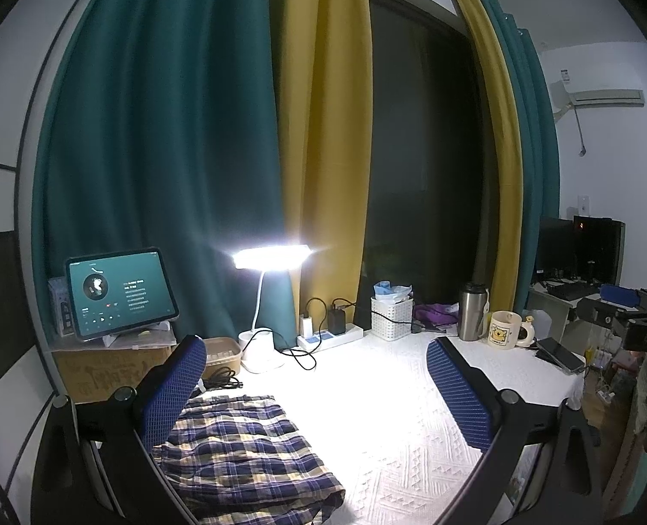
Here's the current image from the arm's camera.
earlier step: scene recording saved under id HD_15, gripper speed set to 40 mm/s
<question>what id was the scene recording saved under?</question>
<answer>it was HD_15</answer>
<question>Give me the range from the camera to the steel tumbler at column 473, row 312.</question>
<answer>637 mm</answer>
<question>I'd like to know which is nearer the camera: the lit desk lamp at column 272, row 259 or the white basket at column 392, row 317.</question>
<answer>the lit desk lamp</answer>
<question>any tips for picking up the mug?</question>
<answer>grip it by the handle and keep it upright in case there's something in it.</answer>
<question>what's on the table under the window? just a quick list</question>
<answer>lamp, power strip, cables, basket, thermos, mug, checked cloth</answer>
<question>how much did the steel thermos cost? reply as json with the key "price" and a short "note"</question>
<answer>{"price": null, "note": "can't tell the price from a photo"}</answer>
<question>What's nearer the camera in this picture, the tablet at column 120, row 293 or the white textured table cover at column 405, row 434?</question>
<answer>the white textured table cover</answer>
